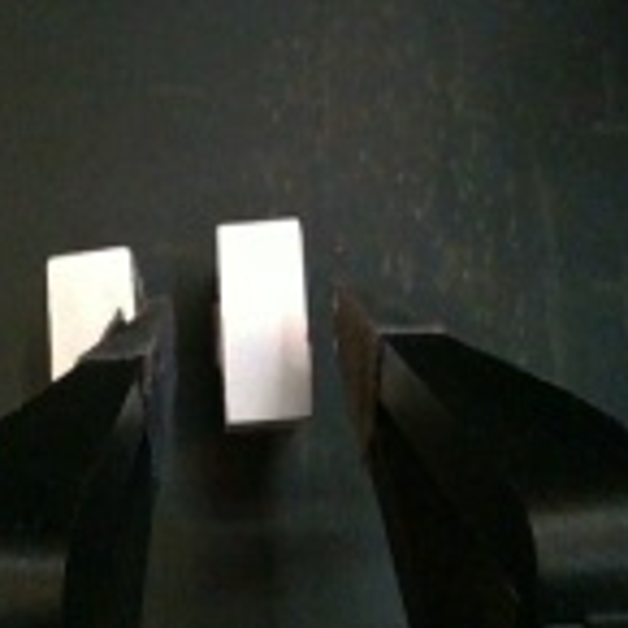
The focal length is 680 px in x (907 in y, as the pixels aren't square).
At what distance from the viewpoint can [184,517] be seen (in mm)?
196

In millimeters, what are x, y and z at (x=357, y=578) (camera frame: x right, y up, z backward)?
(12, -56, -201)

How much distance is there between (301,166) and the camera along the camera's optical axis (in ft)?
0.707

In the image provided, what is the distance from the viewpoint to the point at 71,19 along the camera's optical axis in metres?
0.211

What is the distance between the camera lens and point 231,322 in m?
0.169

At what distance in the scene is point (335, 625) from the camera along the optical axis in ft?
0.648

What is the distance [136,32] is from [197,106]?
28 millimetres

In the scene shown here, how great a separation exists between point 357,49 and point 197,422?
0.345 ft

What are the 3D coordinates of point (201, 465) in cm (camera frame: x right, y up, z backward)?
(-3.3, -3.3, -19.8)

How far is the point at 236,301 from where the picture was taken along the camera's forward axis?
0.170m

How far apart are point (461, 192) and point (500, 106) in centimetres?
2.8

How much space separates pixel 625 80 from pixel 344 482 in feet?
0.463

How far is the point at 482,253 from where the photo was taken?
0.222m

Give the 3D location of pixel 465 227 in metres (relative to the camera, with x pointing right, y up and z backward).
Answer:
(0.047, 0.021, -0.223)

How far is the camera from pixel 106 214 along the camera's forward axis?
20.3cm

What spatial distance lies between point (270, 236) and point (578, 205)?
112mm

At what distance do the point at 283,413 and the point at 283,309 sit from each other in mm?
20

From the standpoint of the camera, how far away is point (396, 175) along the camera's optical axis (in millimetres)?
221
